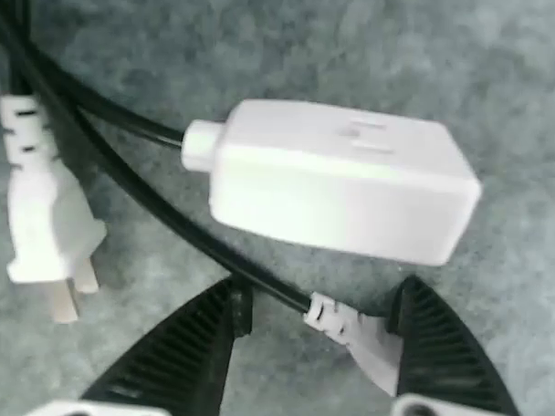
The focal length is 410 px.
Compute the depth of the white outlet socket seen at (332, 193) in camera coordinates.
~73 millimetres
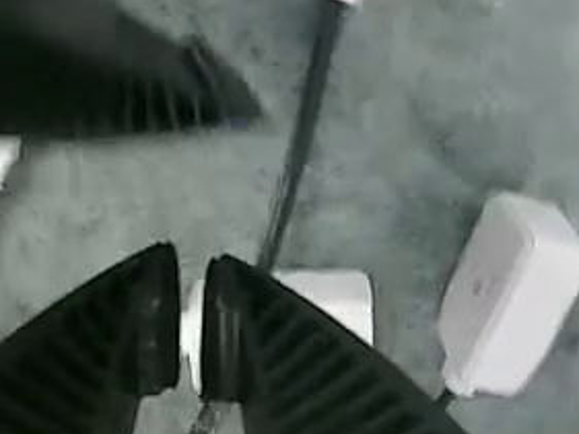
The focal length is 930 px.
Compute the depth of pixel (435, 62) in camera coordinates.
~243 millimetres
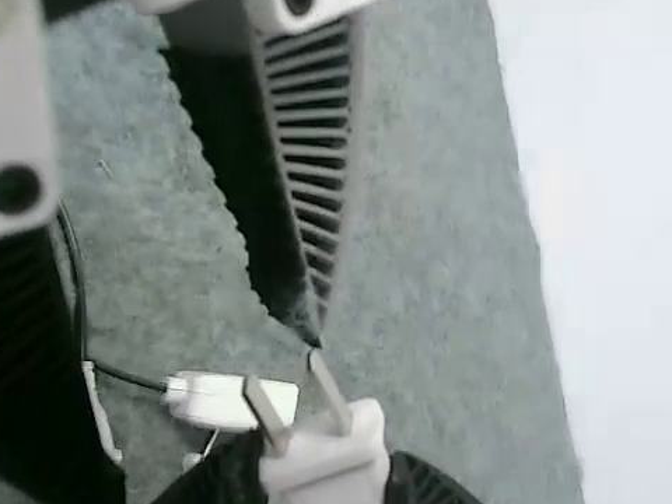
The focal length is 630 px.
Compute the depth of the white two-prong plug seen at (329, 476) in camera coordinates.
~106 millimetres
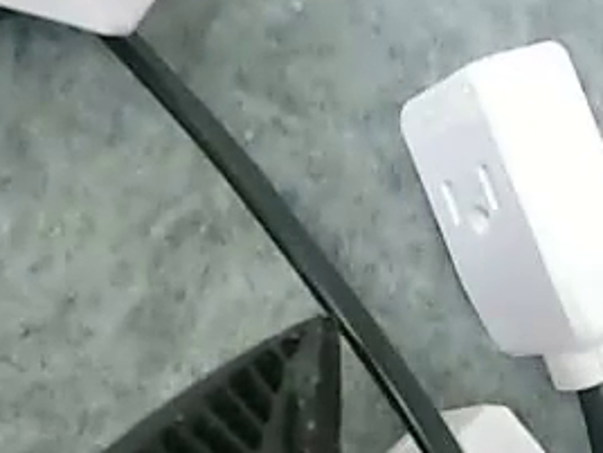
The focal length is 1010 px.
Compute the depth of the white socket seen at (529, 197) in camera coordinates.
~156 millimetres
